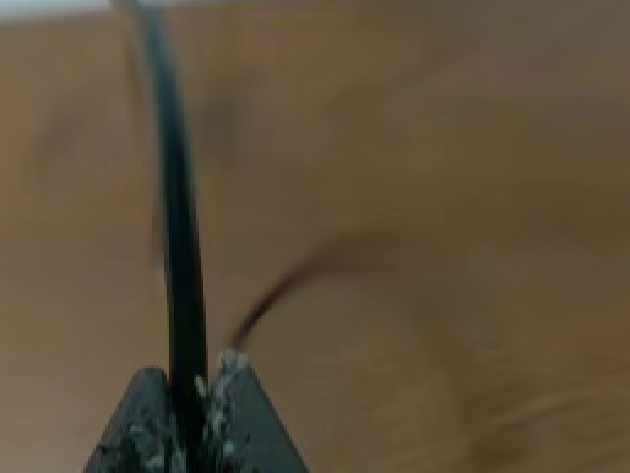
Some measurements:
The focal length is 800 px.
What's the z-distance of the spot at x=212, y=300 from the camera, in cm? Around 39.0 cm
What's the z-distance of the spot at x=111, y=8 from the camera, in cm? Around 40.9 cm
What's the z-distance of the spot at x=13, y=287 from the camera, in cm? Around 37.9 cm
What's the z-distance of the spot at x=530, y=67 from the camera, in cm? Around 43.2 cm
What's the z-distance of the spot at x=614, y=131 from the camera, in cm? Around 43.1 cm
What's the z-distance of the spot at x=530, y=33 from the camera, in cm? Around 43.5 cm
